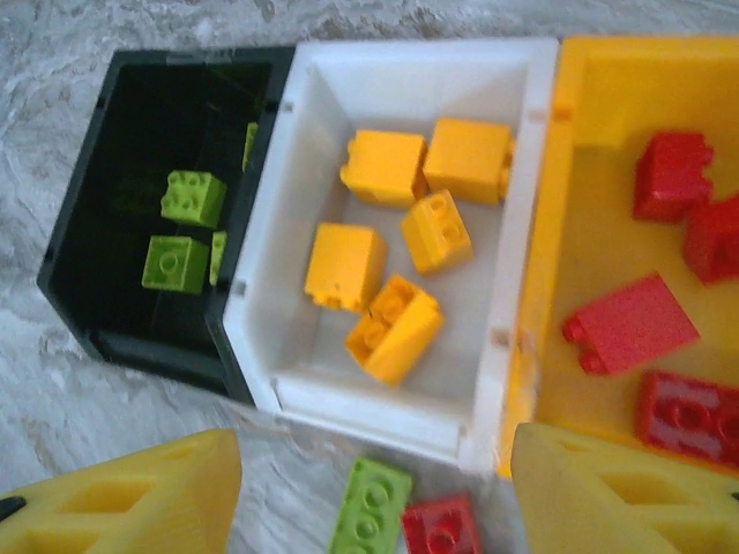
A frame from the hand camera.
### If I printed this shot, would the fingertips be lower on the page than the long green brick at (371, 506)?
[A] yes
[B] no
B

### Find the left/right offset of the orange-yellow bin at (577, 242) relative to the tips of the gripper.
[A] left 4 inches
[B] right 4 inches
B

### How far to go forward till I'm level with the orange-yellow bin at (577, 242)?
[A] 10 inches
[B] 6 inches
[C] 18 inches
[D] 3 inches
B

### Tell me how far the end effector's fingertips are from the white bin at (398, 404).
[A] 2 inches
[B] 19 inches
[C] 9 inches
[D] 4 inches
D

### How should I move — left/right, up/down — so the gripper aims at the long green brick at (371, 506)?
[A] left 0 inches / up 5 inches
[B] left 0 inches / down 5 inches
B

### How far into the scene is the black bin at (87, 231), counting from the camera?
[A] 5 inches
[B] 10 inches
B

